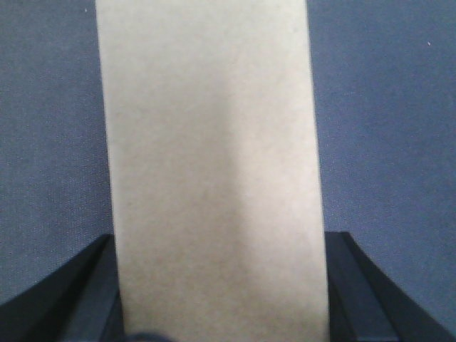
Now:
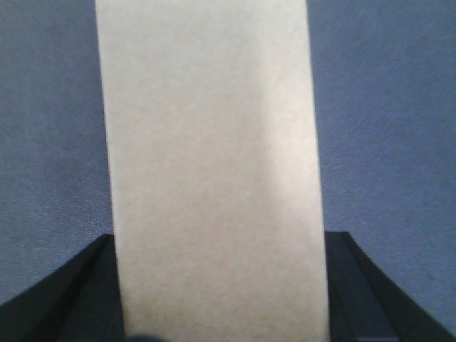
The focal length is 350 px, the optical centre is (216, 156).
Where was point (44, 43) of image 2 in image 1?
[54, 99]
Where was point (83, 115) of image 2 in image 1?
[81, 151]
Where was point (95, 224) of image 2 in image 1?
[87, 236]
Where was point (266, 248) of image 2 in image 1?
moved
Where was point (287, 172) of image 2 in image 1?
moved
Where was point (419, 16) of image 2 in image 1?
[325, 81]
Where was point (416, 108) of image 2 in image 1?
[328, 144]
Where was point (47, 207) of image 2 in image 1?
[48, 224]
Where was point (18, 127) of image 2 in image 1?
[29, 161]
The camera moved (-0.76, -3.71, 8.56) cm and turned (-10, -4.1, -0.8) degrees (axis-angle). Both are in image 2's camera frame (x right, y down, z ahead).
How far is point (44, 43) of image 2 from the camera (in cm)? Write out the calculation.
Match in image 1: (54, 99)
Lens distortion: small
Without the rotation = (54, 99) rotated by (10, 4.1, 0.8) degrees = (78, 34)
Disparity in x = 78 − 44 = 34 px
Pixels from centre = 78 − 216 = -138 px
Depth = (focal length × move right − pixels from centre × move ahead) ÷ disparity = (350 × (-0.76) − (-138) × 8.56) ÷ 34 = (-266 − (-1181.28)) ÷ 34 = 915.28 ÷ 34 = 26.9 cm
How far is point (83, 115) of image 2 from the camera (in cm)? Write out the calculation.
Match in image 1: (81, 151)
Lens distortion: small
Without the rotation = (81, 151) rotated by (10, 4.1, 0.8) degrees = (107, 88)
Disparity in y = 88 − 115 = -27 px
Pixels from centre = 88 − 156 = -68 px
Depth = (focal length × move down − pixels from centre × move ahead) ÷ disparity = (350 × (-3.71) − (-68) × 8.56) ÷ (-27) = (-1298.5 − (-582.08)) ÷ (-27) = -716.42 ÷ (-27) = 26.5 cm
